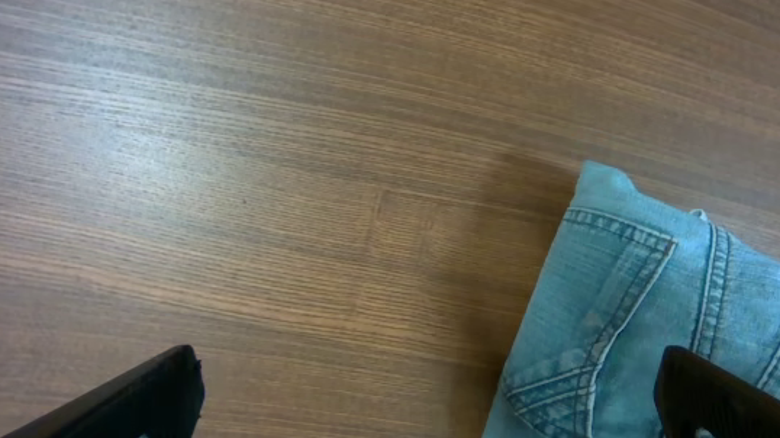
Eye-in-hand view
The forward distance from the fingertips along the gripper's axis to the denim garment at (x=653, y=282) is 0.117 m.
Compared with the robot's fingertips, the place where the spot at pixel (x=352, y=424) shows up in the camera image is lower.
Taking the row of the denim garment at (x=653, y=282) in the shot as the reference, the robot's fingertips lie below it.
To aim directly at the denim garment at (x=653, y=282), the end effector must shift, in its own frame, down.
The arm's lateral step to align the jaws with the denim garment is 0.107 m right.
